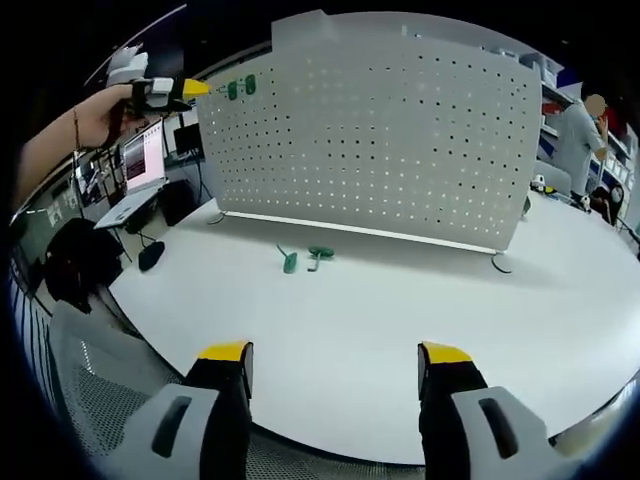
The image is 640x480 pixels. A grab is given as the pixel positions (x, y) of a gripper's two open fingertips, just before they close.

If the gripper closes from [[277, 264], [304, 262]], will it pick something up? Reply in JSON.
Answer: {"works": true}

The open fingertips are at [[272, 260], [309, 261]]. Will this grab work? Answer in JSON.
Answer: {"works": true}

